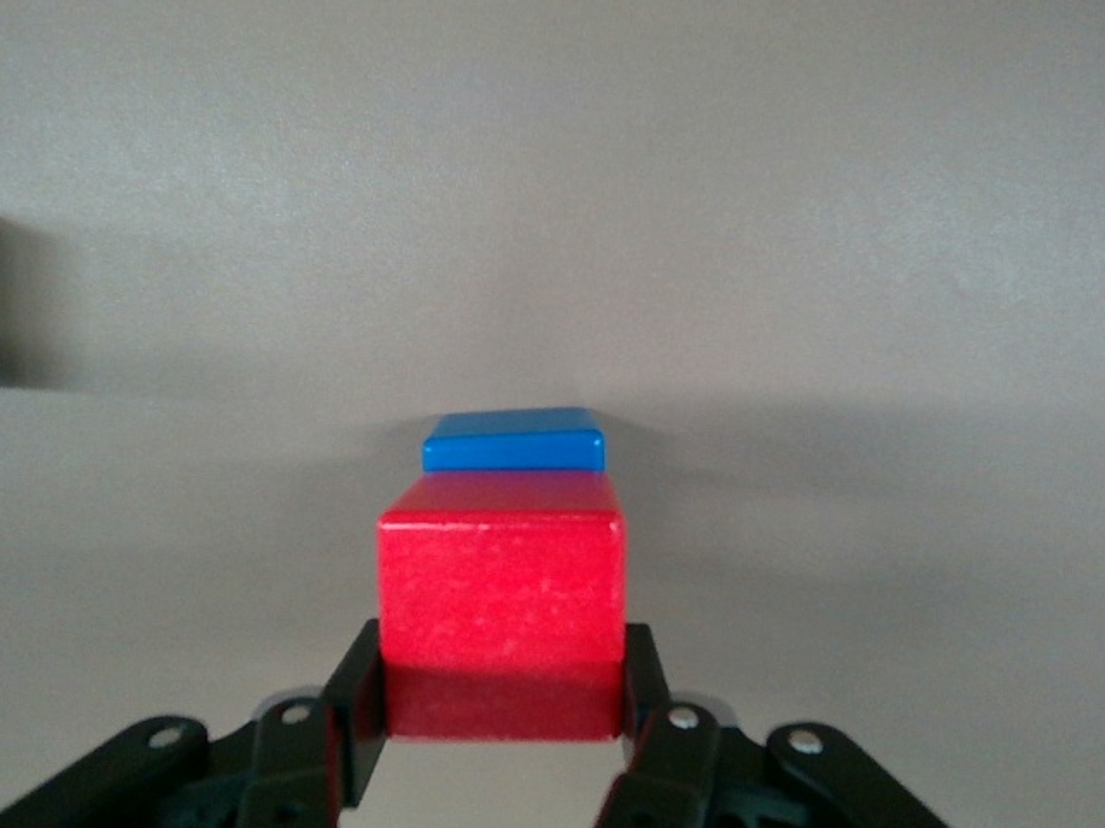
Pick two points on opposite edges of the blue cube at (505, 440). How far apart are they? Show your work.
Actual size ~ 4.9 cm
Opposite edges: (425, 441), (604, 439)
Apparent size = sqrt((604 - 425)**2 + (441 - 439)**2) = 179 px
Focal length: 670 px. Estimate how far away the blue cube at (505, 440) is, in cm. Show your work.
Depth = focal length * actual size / apparent size = 670 * 4.9 / 179 = 18.3 cm
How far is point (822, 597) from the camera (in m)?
0.242
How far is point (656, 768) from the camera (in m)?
0.100
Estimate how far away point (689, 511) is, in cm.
23.5
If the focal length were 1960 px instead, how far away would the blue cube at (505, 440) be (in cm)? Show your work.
Depth = focal length * actual size / apparent size = 1960 * 4.9 / 179 = 53.7 cm
